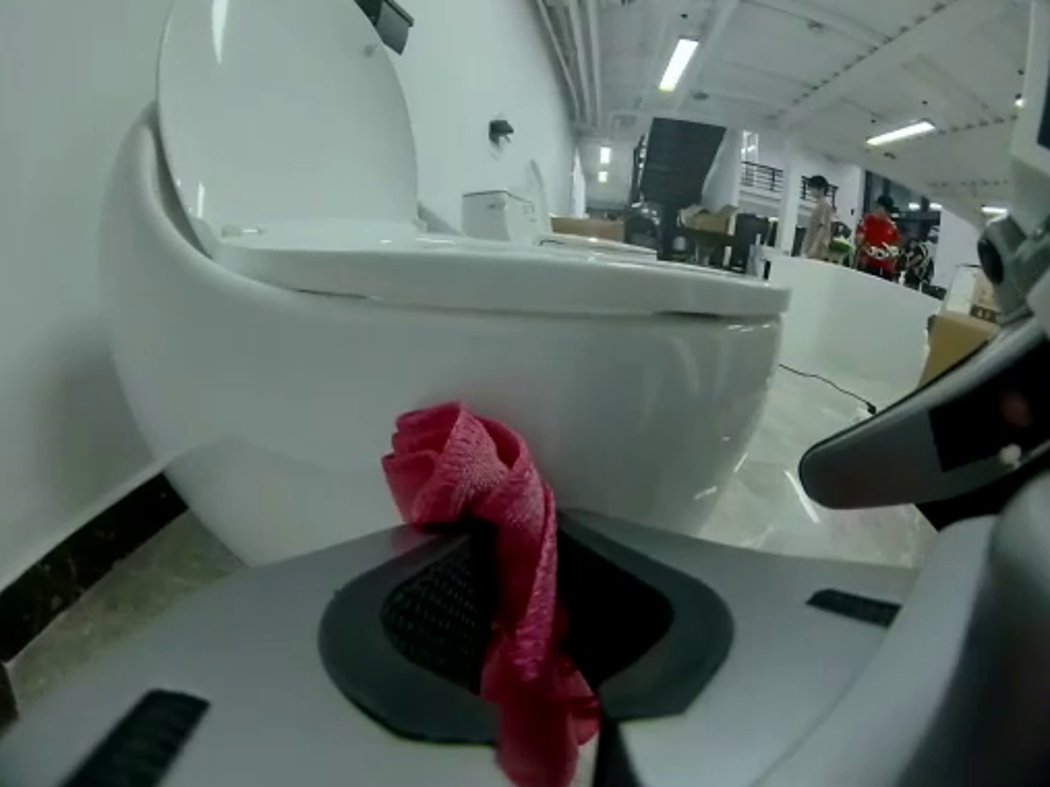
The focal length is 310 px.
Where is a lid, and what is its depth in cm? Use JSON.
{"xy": [421, 270], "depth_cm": 10.0}
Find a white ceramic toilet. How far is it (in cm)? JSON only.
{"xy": [286, 309], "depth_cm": 10.9}
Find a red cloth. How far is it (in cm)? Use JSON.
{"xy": [452, 464], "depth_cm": 8.2}
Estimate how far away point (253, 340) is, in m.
0.112
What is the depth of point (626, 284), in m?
0.107
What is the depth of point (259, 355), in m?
0.112
